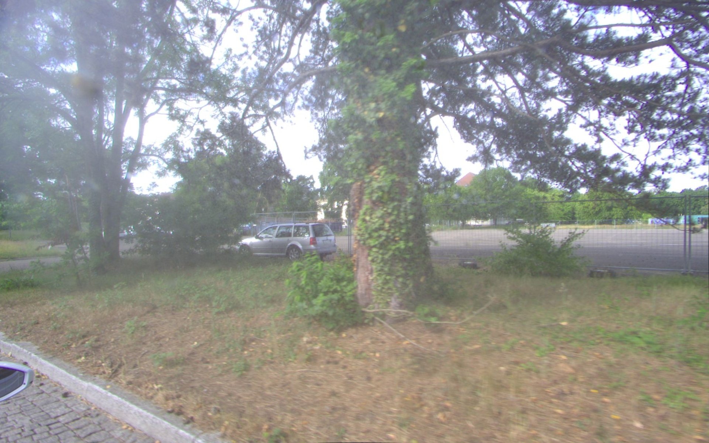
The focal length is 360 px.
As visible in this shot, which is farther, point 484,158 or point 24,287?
point 484,158

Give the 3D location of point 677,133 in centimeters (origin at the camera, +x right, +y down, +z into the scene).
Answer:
(612, -174, 690)

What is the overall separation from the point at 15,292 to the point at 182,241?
15.9 ft

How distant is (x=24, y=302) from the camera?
6279mm

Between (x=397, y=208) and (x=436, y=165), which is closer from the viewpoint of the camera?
(x=397, y=208)

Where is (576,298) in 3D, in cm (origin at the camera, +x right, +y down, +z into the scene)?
(327, 99, 534)

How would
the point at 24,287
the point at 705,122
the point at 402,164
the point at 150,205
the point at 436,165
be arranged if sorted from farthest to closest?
1. the point at 436,165
2. the point at 150,205
3. the point at 24,287
4. the point at 705,122
5. the point at 402,164

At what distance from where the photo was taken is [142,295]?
5.93 meters

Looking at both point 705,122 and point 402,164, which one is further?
point 705,122

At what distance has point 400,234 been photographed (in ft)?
13.0

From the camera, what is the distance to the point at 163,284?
21.0 ft

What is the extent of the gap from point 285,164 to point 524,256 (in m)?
7.45

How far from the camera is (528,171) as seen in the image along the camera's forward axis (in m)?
11.4

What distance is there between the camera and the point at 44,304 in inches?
258

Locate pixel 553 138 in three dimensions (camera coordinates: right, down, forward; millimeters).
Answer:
(5856, -2535, 10681)

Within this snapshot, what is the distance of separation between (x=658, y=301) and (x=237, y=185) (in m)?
9.98

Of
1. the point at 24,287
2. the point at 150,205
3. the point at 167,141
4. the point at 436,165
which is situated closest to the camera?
the point at 24,287

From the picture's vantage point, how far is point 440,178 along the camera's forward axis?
13.7 meters

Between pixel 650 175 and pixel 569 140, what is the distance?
6.15ft

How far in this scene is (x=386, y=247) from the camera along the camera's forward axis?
156 inches

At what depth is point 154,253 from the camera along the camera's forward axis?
11.0m

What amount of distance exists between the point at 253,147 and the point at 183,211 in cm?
262

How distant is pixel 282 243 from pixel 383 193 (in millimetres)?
10183
